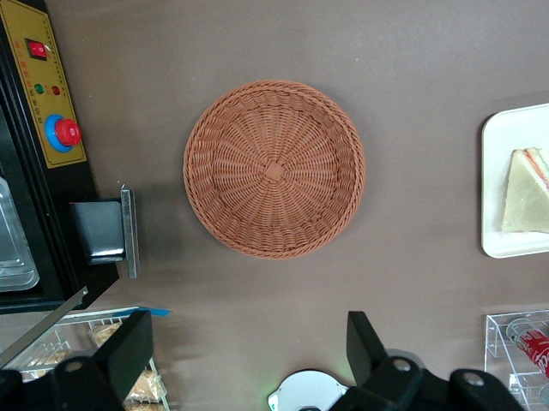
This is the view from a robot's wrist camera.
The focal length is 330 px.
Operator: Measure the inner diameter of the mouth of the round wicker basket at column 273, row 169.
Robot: approximately 27 cm
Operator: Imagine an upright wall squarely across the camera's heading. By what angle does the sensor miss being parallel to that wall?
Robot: approximately 72 deg
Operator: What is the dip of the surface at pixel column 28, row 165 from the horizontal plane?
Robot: approximately 74 deg
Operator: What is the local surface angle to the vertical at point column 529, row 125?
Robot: approximately 89 deg
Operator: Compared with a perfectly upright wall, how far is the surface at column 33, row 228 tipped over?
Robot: approximately 88 deg
